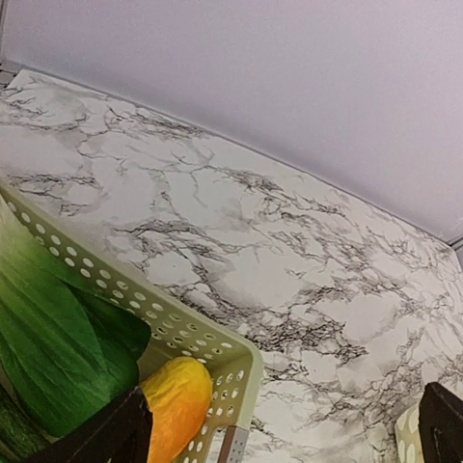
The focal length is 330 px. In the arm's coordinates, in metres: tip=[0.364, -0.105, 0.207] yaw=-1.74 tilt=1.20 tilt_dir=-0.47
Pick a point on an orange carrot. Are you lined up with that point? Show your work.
Orange carrot: pixel (174, 405)
Spot straight below the gripper: (138, 426)
Offset right in the picture: about 0.011 m
Offset up in the picture: about 0.016 m
Picture right, in the arm's axes = (cos(yaw), sin(yaw)) = (cos(-1.74), sin(-1.74)) = (-0.168, -0.986)
Picture up, in the arm's axes = (-sin(yaw), cos(yaw)) = (0.986, -0.168)
Move = offset right * picture right + offset up * picture up = 0.011 * (-0.168, -0.986) + 0.016 * (0.986, -0.168) = (0.014, -0.014) m
Target = tip + move = (0.364, -0.105) + (0.014, -0.014) = (0.378, -0.119) m
Length of the move = sqrt(0.014^2 + (-0.014)^2) = 0.01980 m
Lined up (within 0.02 m)? 0.01980 < 0.02, so yes
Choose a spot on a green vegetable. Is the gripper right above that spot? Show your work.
Green vegetable: pixel (34, 327)
Spot straight below the gripper: (138, 426)
Offset right in the picture: about -0.094 m
Offset up in the picture: about 0.038 m
Picture right, in the arm's axes = (cos(yaw), sin(yaw)) = (cos(-1.74), sin(-1.74)) = (-0.168, -0.986)
Picture up, in the arm's axes = (-sin(yaw), cos(yaw)) = (0.986, -0.168)
Move = offset right * picture right + offset up * picture up = -0.094 * (-0.168, -0.986) + 0.038 * (0.986, -0.168) = (0.053, 0.086) m
Target = tip + move = (0.364, -0.105) + (0.053, 0.086) = (0.417, -0.019) m
Length of the move = sqrt(0.053^2 + 0.086^2) = 0.101 m
Lined up (within 0.02 m)? 0.101 >= 0.02, so no
